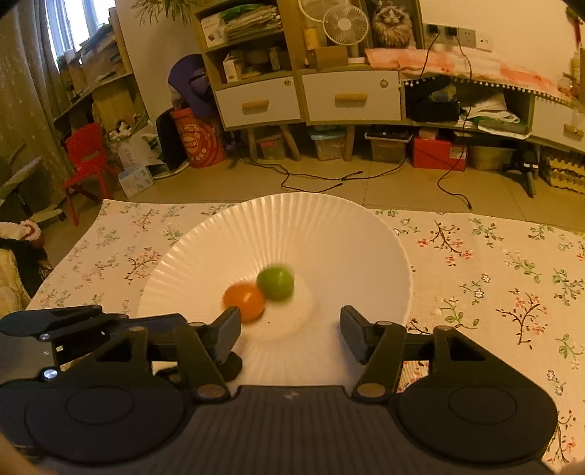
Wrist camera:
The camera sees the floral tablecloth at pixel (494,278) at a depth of 7.3 inches.
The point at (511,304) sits 6.5 inches from the camera.
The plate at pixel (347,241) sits 8.7 inches from the camera.
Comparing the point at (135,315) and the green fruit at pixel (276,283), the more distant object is the point at (135,315).
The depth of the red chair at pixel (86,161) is 50.0 inches.
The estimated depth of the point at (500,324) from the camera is 6.2 inches.
